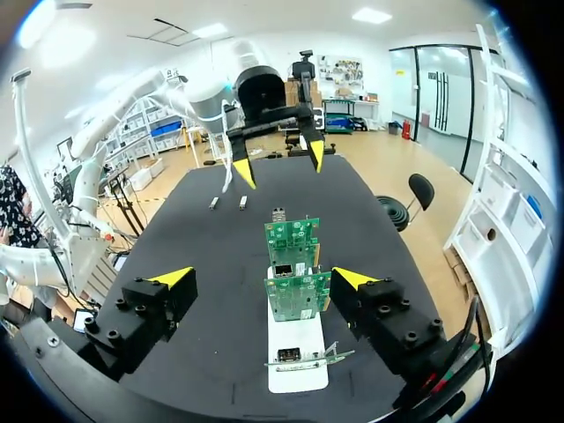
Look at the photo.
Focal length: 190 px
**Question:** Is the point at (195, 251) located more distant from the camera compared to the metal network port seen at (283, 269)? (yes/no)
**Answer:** Yes.

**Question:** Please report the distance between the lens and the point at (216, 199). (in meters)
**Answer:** 0.539 meters.

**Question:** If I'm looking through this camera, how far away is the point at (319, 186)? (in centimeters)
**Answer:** 54.8 centimeters.

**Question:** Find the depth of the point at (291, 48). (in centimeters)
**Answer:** 274.0 centimeters.

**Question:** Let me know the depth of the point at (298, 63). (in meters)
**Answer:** 1.747 meters.

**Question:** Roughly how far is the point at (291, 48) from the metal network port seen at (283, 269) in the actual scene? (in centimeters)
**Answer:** 414.4 centimeters.

